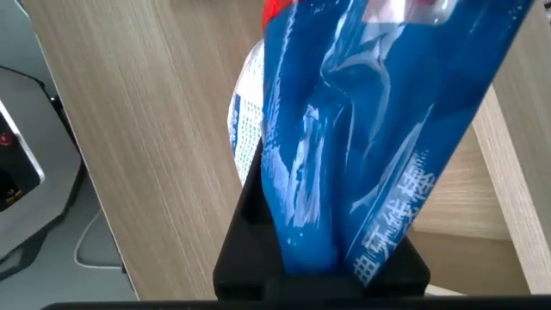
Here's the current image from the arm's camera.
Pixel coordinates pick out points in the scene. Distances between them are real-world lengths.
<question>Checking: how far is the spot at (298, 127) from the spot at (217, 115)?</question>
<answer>approximately 35.1 centimetres</answer>
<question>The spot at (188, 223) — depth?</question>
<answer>approximately 36.6 centimetres</answer>
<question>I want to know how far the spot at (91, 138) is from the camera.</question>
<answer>approximately 32.5 centimetres</answer>
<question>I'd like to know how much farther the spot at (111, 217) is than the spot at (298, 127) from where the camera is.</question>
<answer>approximately 26.2 centimetres</answer>
